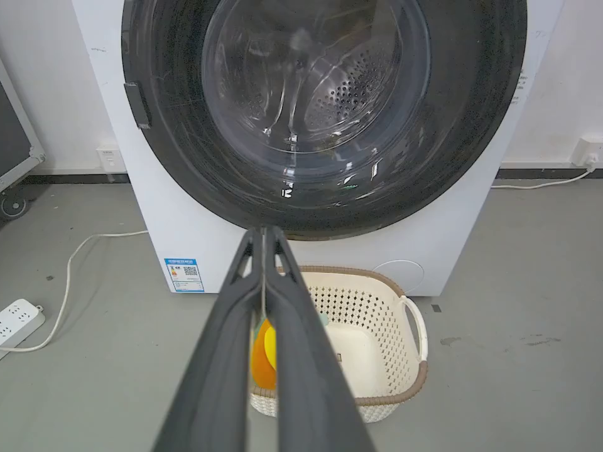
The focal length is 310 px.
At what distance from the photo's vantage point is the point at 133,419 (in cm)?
51.6

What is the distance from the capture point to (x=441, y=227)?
1.899ft

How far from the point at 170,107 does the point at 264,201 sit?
0.198 m

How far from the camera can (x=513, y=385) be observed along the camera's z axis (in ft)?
1.945

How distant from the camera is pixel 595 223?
3.146ft

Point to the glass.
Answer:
(313, 94)

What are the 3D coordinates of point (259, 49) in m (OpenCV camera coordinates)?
(-0.061, -0.252, 0.423)

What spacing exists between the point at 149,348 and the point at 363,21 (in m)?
0.702

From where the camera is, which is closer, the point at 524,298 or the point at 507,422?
the point at 507,422

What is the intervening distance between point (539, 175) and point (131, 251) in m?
1.394

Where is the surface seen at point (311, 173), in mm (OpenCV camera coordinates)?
(15, -88, 519)

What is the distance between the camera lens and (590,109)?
99.8 cm

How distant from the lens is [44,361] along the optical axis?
23.15 inches

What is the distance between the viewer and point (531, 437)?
0.525 m

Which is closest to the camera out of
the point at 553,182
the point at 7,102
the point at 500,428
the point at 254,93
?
the point at 254,93

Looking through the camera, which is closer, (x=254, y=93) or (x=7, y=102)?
(x=254, y=93)

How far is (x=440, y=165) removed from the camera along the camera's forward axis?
450 mm

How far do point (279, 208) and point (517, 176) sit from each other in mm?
1038
